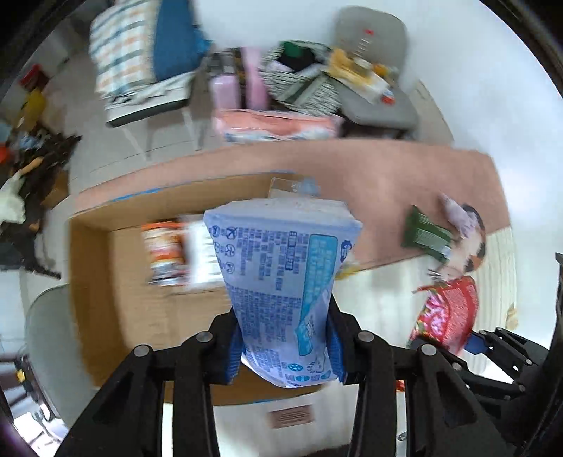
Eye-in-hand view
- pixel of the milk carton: not found
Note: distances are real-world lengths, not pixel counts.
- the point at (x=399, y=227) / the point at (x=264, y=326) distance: 36.3 centimetres
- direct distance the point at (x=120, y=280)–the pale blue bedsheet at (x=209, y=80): not in this picture
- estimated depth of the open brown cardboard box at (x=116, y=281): 29.3 centimetres
